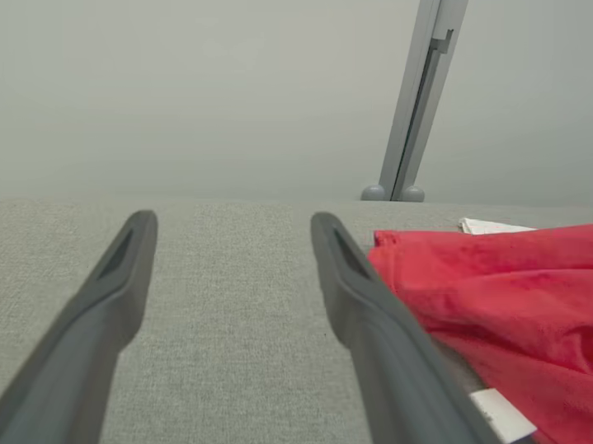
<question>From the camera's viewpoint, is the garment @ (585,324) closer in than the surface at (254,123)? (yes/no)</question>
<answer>Yes</answer>
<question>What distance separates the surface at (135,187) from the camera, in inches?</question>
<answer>26.5 in</answer>
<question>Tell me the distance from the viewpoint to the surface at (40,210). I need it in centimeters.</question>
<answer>35.5 cm</answer>
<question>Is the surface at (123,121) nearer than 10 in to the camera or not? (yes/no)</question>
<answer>No</answer>
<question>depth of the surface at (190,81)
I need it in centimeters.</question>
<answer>59.0 cm</answer>
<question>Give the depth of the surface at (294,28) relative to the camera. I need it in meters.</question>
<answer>0.571 m</answer>
